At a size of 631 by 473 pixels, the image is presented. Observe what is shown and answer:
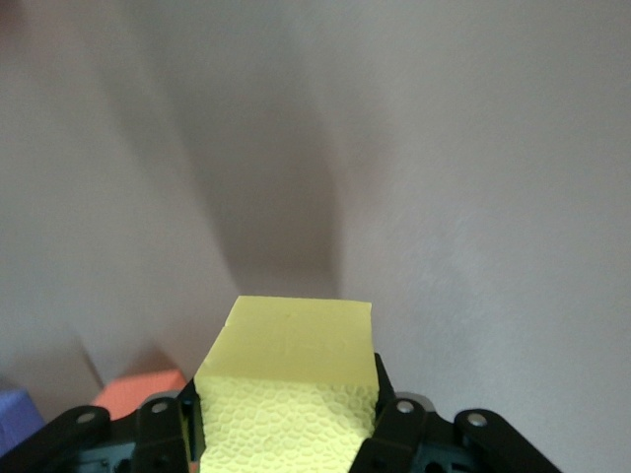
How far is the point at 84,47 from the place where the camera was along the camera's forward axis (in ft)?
0.668

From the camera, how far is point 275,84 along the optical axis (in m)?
0.200

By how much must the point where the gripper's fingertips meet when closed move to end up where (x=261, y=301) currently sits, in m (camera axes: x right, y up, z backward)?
(-0.014, 0.036, -0.001)

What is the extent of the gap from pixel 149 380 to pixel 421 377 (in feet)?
0.615

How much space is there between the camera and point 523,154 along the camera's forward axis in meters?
0.198

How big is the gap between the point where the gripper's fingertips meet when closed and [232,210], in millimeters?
109

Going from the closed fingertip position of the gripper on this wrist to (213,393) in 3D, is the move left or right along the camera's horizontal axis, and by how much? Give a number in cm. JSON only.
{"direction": "left", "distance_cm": 2.3}

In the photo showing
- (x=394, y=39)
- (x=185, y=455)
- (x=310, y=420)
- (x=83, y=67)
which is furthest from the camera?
(x=83, y=67)

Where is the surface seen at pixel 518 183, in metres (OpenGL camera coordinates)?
(0.107, 0.031, -0.204)

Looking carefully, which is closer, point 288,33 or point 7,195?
point 288,33

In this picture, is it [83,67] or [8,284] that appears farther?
[8,284]

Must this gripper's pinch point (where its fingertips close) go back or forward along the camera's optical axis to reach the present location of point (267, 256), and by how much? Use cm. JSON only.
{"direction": "forward", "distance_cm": 7.0}

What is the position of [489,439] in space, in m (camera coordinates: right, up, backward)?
(0.044, -0.051, -0.098)

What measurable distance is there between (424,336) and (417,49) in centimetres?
16.5

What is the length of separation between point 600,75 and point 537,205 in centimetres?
6.7

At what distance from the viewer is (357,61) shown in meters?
0.192

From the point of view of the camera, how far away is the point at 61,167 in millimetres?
229

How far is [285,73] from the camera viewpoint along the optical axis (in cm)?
19.7

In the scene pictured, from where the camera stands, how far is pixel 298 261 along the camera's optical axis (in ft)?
0.766

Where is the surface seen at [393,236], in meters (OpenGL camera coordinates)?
(0.044, 0.002, -0.221)

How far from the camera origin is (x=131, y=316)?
0.857 feet

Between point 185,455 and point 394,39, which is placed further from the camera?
point 394,39

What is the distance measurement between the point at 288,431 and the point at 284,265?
12.3 cm

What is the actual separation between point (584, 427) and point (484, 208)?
171 mm

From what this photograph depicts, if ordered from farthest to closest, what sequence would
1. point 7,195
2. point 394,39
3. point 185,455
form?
point 7,195
point 394,39
point 185,455

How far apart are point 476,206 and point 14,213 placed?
0.285 metres

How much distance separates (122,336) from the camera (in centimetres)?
26.8
